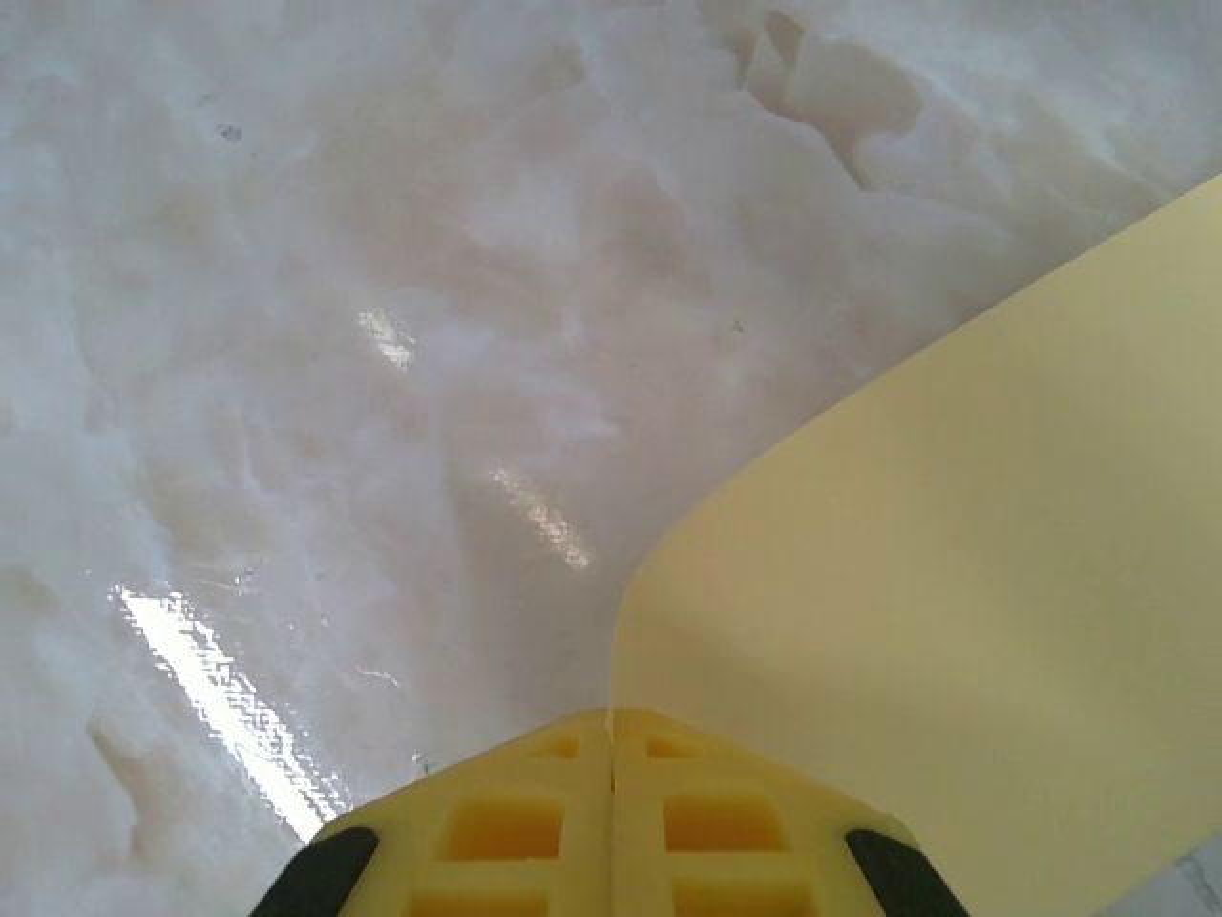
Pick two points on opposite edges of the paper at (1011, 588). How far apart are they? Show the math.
True size ≈ 9.7 cm
Opposite edges: (880, 381), (1178, 852)
Size in the image = √((1178 − 880)² + (852 − 381)²) = 557 px
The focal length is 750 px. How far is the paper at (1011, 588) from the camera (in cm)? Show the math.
Depth = focal length × true size ÷ size in the image = 750 × 9.7 ÷ 557 = 13.1 cm
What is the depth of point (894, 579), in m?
0.14
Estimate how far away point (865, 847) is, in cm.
6.0
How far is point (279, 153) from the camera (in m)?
0.15
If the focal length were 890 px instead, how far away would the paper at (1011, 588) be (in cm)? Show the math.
Depth = focal length × true size ÷ size in the image = 890 × 9.7 ÷ 557 = 15.5 cm
